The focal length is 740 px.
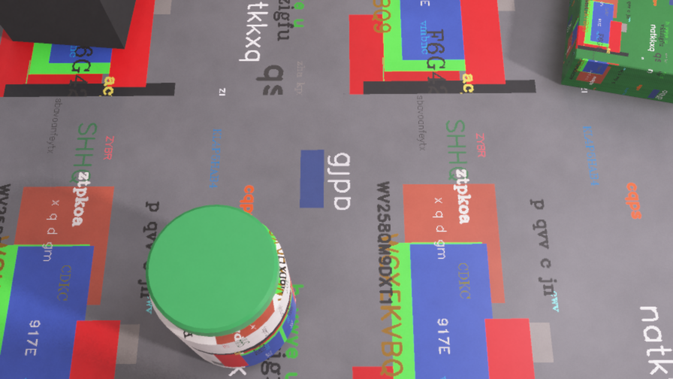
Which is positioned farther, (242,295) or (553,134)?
(553,134)

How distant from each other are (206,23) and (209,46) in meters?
0.023

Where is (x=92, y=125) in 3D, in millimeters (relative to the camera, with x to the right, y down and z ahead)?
(-192, -50, 577)

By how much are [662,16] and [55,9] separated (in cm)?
46.1

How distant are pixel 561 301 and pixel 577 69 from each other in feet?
0.581

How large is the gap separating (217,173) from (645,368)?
33.5 cm

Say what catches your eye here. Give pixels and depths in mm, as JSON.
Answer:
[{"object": "jar", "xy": [221, 285], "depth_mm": 409}]

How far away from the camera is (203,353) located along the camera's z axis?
459mm

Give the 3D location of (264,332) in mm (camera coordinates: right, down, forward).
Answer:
(-43, 84, 435)

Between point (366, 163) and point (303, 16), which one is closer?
point (366, 163)

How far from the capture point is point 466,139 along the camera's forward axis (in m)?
0.569

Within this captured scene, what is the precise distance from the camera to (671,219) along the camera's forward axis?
542 millimetres

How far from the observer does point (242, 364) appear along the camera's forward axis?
1.601 feet

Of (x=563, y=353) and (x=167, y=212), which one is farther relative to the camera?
(x=167, y=212)

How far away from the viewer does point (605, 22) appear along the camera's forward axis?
22.03 inches

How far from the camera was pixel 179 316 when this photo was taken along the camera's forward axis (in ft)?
1.322

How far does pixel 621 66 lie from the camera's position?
0.546 metres

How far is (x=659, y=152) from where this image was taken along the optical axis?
56.2cm
